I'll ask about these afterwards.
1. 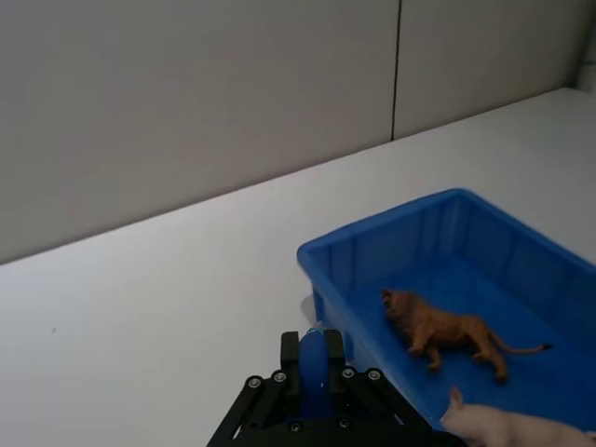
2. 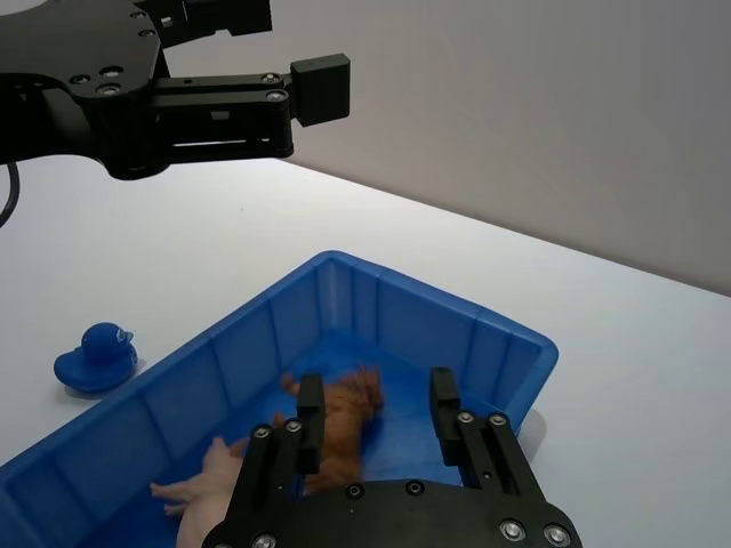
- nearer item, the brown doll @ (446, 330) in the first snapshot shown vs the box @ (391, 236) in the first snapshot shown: the brown doll
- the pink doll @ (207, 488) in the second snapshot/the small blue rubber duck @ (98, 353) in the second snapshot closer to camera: the pink doll
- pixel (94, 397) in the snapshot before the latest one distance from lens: 27.5 cm
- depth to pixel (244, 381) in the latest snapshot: 30.6 cm
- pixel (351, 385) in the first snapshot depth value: 14.7 cm
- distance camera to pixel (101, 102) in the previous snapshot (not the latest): 38.5 cm
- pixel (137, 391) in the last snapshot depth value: 24.1 cm
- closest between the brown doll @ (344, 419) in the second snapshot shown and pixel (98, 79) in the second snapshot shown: pixel (98, 79) in the second snapshot shown
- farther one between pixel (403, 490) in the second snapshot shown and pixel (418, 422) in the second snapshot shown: pixel (418, 422) in the second snapshot shown
